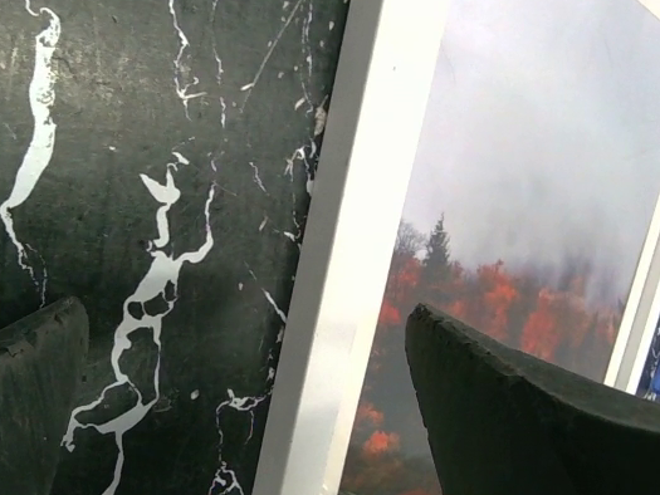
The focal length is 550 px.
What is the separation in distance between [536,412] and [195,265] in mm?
109

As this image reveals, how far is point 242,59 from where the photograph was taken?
0.16m

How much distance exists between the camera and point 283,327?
197 mm

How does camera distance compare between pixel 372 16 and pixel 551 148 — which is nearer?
pixel 372 16

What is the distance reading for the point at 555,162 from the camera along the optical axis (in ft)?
0.94

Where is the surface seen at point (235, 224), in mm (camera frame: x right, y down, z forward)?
(-30, -7, 172)

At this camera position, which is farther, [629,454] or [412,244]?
[412,244]

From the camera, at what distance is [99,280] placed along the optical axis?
145 millimetres

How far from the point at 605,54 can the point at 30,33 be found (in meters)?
0.28

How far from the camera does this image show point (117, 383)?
156 mm

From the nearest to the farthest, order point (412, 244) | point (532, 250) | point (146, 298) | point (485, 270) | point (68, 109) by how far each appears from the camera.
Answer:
point (68, 109) < point (146, 298) < point (412, 244) < point (485, 270) < point (532, 250)

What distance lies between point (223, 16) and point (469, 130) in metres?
0.12

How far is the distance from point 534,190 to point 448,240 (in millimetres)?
67

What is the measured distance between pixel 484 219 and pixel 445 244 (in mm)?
27

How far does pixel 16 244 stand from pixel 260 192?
0.08 metres

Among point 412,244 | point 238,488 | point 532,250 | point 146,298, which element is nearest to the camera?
point 146,298

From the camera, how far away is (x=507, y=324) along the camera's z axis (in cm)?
29.4

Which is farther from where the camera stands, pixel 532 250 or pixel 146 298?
pixel 532 250

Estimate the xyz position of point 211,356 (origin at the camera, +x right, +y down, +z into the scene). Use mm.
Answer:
(-40, 36, 178)

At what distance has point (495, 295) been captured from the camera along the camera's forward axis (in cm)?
27.9

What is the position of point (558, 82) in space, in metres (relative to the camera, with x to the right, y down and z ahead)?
(0.106, -0.078, 0.272)

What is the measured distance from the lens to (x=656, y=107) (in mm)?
355

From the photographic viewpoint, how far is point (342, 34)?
184 mm
